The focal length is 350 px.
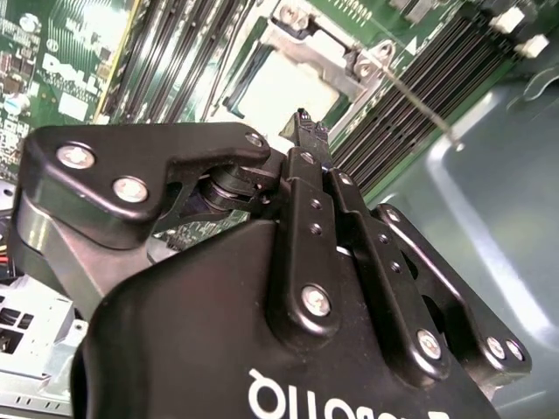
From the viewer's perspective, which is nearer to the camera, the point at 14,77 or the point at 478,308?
the point at 478,308

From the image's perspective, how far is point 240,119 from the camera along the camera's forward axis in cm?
18.7

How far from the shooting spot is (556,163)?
14.8 cm

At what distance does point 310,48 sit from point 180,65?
64 millimetres

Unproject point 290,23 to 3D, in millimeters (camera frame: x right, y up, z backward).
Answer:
(5, 85, -157)

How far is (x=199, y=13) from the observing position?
15.7 centimetres

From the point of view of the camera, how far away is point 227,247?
79mm

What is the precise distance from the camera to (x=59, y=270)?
7.4 centimetres

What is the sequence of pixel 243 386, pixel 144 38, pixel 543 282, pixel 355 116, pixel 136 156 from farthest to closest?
pixel 355 116 → pixel 144 38 → pixel 543 282 → pixel 136 156 → pixel 243 386

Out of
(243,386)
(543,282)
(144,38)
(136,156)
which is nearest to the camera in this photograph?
(243,386)

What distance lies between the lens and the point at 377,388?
0.07 m

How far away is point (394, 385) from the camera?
0.07 metres

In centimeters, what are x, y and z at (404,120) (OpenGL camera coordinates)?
(7.1, 5.1, -19.7)

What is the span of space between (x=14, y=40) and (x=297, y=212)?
17.0 centimetres

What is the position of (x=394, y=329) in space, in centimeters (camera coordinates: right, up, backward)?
(2.5, -2.6, -7.5)

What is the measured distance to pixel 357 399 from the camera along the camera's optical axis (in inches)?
2.50

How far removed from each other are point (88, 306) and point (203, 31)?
0.14 metres

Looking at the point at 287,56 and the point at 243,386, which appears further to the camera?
the point at 287,56

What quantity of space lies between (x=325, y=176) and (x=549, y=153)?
0.10 meters

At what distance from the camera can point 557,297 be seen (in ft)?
0.42

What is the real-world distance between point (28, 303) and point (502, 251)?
288 millimetres

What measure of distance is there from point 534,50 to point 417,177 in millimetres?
82
